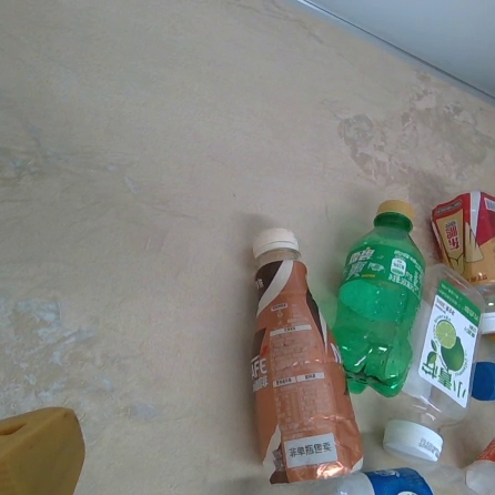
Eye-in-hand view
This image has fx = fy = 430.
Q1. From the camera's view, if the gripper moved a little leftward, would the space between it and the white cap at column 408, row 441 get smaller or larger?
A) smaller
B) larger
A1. B

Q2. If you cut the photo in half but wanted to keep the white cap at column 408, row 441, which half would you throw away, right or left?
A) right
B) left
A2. B

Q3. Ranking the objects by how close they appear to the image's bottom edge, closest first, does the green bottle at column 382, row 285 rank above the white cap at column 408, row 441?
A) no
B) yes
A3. A

